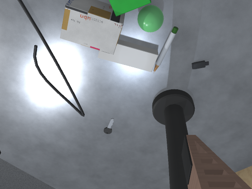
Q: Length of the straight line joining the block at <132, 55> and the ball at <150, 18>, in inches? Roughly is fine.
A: 3 in
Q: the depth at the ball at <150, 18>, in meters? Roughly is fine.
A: 0.38 m
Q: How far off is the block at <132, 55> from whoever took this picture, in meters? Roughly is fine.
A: 0.45 m
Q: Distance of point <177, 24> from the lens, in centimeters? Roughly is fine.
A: 43 cm
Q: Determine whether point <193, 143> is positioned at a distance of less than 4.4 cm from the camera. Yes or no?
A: no
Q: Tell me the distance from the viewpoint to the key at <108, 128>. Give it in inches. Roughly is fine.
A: 23 in
